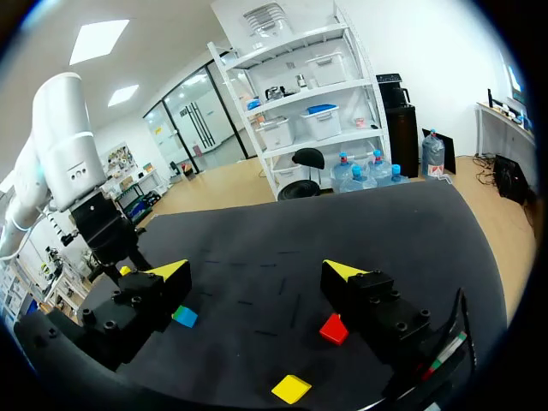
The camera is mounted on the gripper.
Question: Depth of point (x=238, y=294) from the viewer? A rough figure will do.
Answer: 11 in

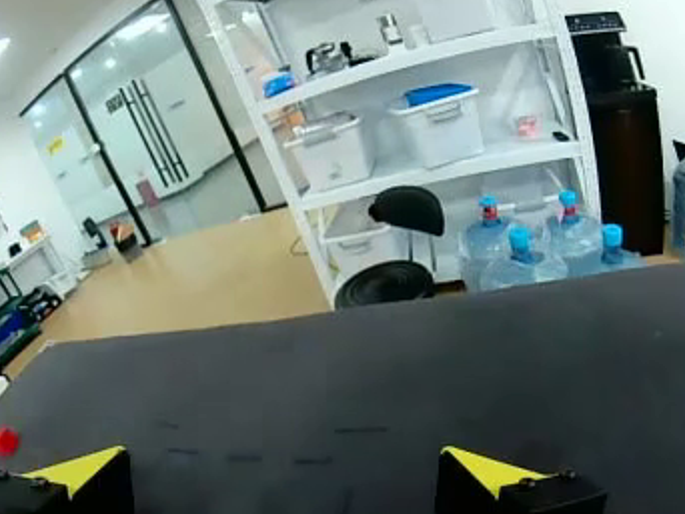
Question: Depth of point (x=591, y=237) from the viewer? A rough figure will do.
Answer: 43 in

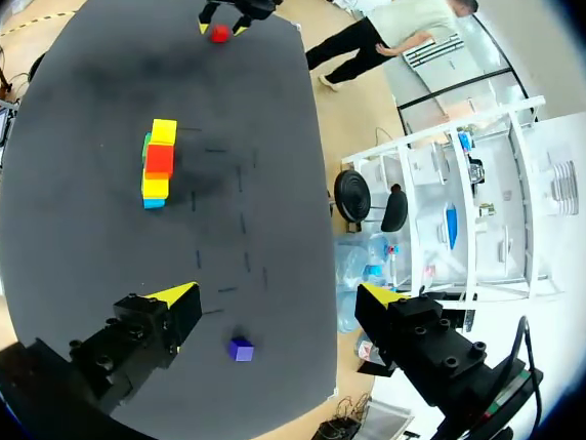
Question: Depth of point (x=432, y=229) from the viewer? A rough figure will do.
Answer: 46 in

